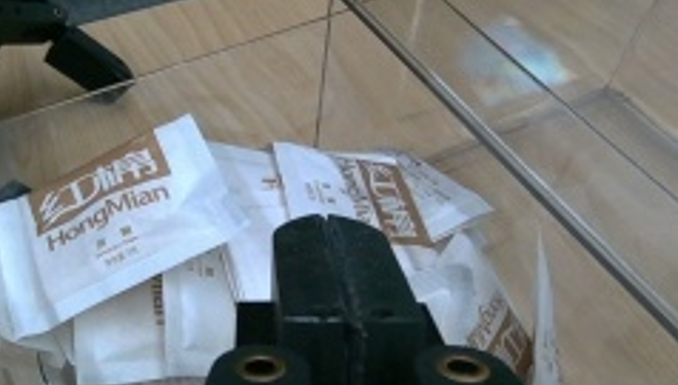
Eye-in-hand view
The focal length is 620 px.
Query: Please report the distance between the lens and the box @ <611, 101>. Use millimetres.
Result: 353 millimetres
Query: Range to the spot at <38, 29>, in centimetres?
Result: 28.0 centimetres
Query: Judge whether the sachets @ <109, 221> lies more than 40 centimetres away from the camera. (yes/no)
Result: no
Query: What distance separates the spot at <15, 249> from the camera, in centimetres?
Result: 16.7 centimetres
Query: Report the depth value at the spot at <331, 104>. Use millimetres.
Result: 231 millimetres
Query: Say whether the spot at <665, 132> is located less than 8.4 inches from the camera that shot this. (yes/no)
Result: no
